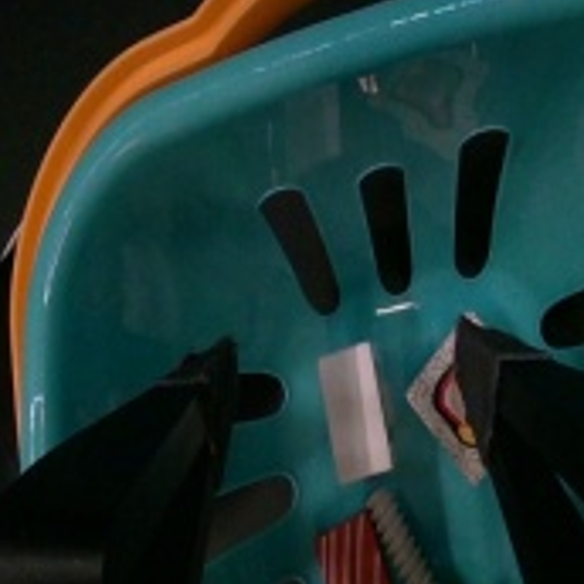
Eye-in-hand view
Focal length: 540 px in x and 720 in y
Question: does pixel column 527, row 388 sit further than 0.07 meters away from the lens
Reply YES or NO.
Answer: YES

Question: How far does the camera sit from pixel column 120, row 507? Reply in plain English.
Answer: Looks like 0.078 meters.

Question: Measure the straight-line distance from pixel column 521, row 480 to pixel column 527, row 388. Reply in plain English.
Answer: They're about 0.021 meters apart.

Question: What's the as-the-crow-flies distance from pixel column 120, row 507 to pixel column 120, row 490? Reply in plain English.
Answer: My estimate is 0.004 meters.

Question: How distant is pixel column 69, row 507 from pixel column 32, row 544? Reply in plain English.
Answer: It's about 0.006 meters.

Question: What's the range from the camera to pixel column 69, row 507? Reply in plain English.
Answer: It's roughly 0.078 meters from the lens.

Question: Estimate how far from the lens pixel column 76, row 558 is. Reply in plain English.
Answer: About 0.072 meters.

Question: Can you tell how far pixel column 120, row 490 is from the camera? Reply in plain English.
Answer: Somewhere near 0.081 meters.

